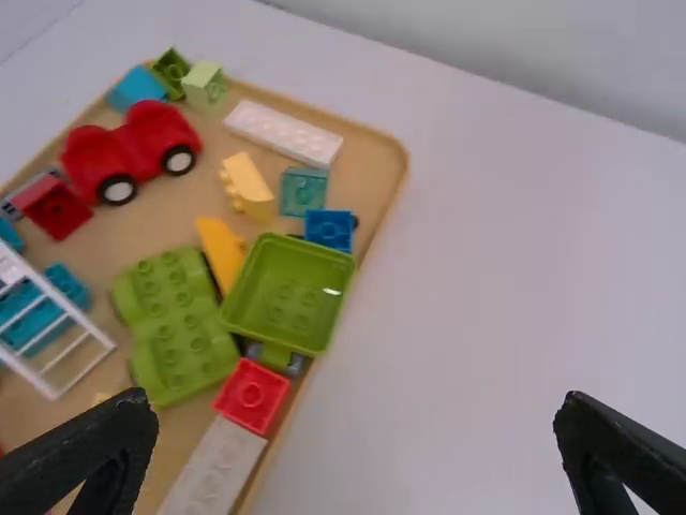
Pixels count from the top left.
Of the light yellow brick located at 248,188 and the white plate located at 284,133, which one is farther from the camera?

I think the white plate.

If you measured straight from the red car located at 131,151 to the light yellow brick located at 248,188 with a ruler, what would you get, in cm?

Close to 10.3 cm.

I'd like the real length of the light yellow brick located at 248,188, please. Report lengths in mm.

Estimated 55 mm.

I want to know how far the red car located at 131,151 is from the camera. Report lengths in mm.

Approximately 315 mm.

